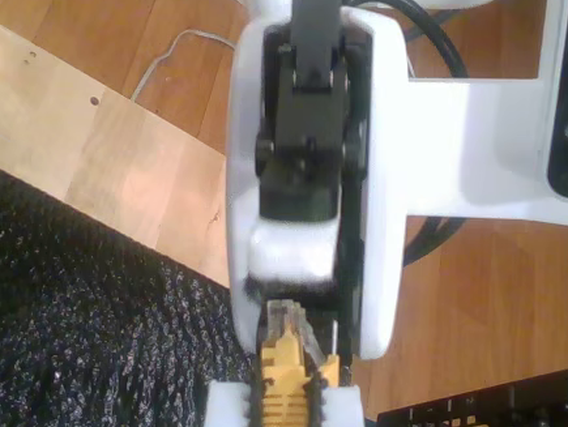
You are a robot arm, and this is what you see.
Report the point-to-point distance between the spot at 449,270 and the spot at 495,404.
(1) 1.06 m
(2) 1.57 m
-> 2
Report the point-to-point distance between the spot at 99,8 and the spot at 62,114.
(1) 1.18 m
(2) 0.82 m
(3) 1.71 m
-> 1
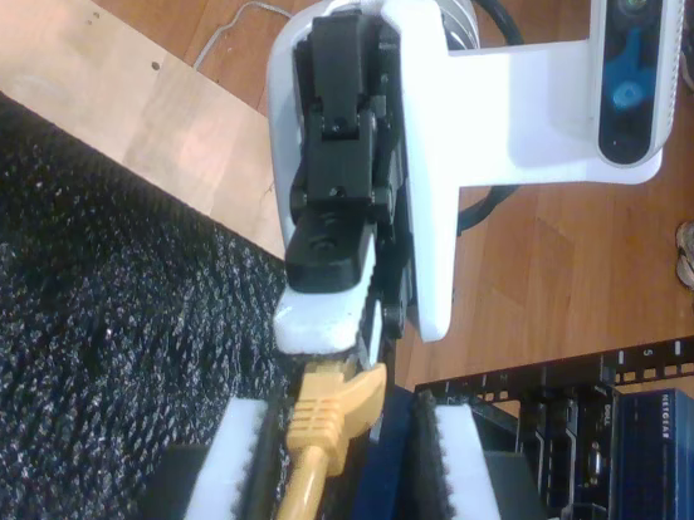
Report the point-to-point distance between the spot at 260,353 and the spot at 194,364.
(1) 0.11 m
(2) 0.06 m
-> 2
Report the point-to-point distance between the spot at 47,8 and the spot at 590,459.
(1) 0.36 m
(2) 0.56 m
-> 2
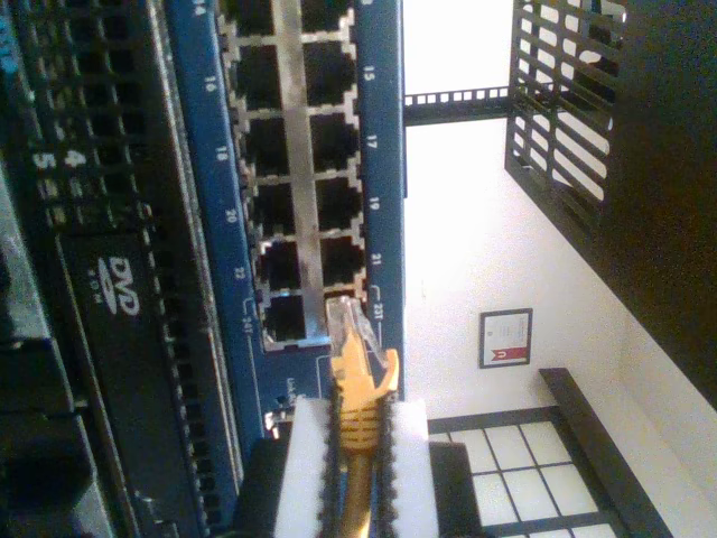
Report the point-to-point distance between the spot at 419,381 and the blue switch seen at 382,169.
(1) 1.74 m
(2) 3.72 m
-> 2
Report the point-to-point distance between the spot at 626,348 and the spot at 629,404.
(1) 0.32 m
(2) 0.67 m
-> 1
